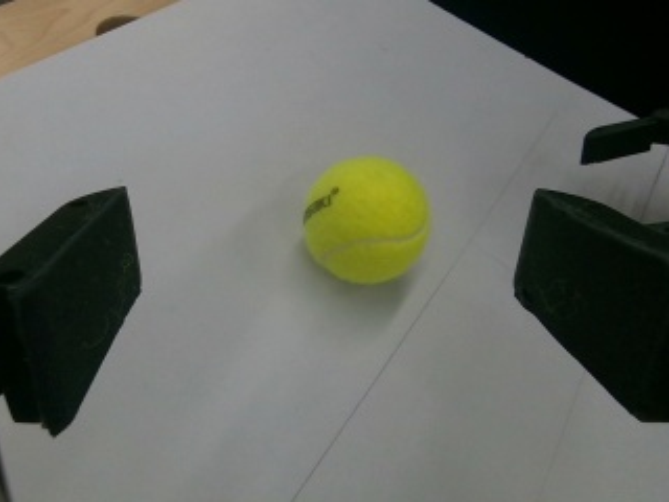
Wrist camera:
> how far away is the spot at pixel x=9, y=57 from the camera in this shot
319 millimeters
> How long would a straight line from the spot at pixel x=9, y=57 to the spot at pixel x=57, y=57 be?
55 millimeters
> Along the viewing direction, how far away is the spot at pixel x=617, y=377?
77 millimeters
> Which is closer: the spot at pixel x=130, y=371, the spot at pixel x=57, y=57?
the spot at pixel x=130, y=371
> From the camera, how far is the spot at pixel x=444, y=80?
396 millimeters
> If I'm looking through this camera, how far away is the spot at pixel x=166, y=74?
316 millimeters
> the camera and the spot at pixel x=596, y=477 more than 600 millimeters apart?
no
